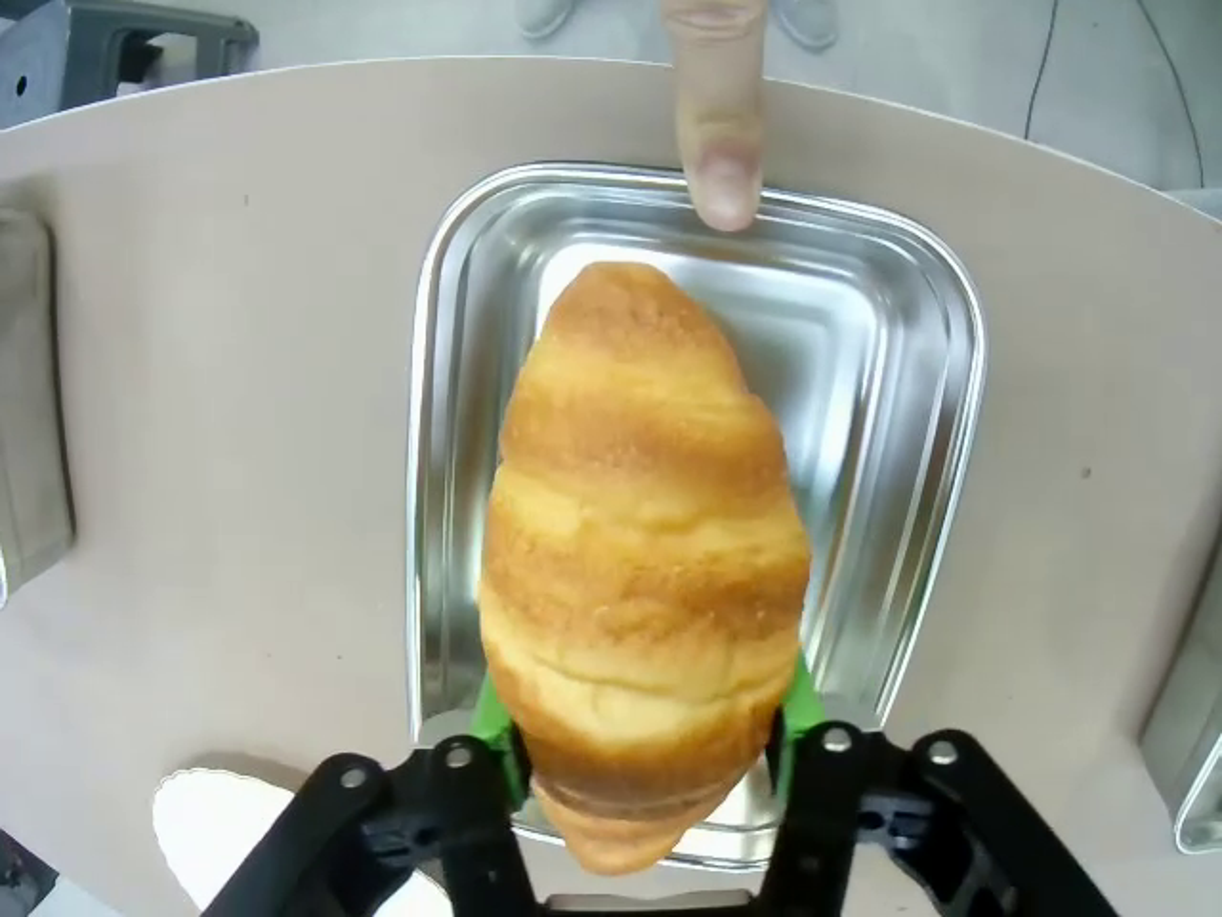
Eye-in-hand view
[request] Which one is closer to the lens, the bread at (x=642, y=554) or the container at (x=925, y=478), in this image?
[reply] bread
